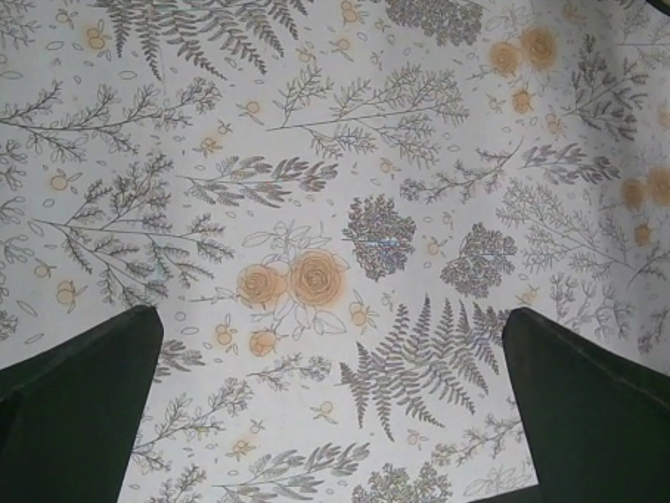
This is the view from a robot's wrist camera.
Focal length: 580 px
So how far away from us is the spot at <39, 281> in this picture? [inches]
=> 13.5 inches
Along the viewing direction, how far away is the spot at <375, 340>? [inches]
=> 16.6 inches
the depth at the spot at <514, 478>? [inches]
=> 18.0 inches
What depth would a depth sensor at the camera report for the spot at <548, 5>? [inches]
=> 19.8 inches
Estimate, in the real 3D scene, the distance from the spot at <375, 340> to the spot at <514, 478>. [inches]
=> 6.6 inches
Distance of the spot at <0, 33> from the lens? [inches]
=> 13.6 inches
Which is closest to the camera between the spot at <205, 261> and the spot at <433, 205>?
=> the spot at <205, 261>
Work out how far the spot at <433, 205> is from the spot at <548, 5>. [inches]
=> 8.8 inches
